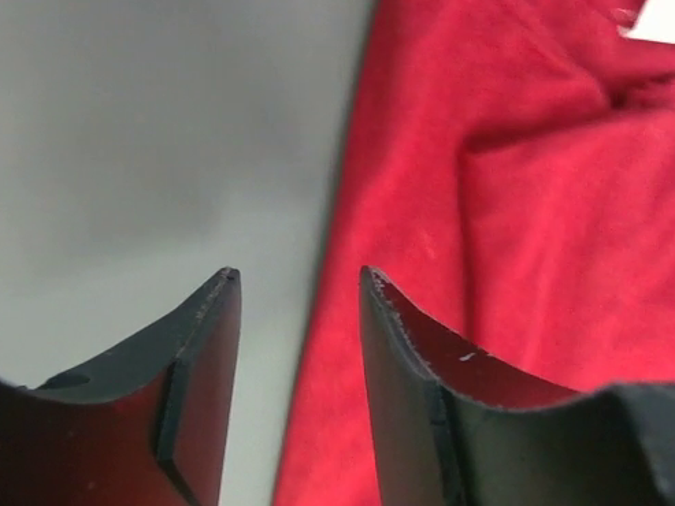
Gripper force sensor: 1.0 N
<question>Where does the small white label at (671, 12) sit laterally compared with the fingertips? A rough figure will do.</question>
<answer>right: 5 inches</answer>
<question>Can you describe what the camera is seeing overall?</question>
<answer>A piece of red cloth with some folds lies on a plain grey surface, covering the right side of the view. A bit of something white shows in the top right corner. Two dark, shiny gripper fingers reach in from the bottom.</answer>
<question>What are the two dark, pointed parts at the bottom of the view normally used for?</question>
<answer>Gripping and picking up objects</answer>
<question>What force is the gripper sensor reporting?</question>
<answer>The gripper force sensor reads 1.0 N.</answer>
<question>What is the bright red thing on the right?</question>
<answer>It is a piece of fabric, possibly a garment.</answer>
